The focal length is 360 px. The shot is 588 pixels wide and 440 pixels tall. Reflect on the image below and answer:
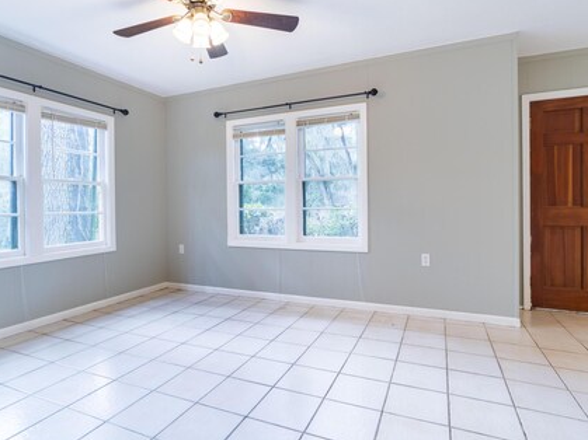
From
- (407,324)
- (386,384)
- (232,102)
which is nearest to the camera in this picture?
(386,384)

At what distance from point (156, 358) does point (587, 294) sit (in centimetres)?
393

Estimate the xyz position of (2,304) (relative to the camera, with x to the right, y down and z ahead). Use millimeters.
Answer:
(-2449, 704, 2983)

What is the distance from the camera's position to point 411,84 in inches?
136

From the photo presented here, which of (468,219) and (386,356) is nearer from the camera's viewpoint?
(386,356)

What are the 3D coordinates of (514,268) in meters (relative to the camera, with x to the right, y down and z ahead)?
(1.91, 0.41, 3.20)

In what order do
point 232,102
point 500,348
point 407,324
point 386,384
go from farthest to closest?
point 232,102 → point 407,324 → point 500,348 → point 386,384

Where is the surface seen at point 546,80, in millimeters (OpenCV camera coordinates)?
(2491, -1389, 3561)

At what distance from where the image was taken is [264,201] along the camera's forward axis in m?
4.23

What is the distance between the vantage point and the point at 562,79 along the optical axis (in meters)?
3.50

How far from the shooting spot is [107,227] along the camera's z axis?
3957mm

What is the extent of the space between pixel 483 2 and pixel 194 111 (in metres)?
3.25

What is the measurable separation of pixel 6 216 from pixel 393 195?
352 cm

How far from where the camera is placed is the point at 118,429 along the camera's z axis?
1853 millimetres

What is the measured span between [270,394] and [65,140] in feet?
10.3

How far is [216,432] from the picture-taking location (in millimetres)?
1842

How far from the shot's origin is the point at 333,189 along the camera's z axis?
389 centimetres

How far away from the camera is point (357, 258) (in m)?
3.75

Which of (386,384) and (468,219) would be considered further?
(468,219)

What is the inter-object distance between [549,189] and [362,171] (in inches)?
72.7

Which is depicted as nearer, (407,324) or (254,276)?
(407,324)

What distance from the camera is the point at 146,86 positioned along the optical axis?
421 cm

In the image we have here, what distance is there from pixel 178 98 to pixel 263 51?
172 cm
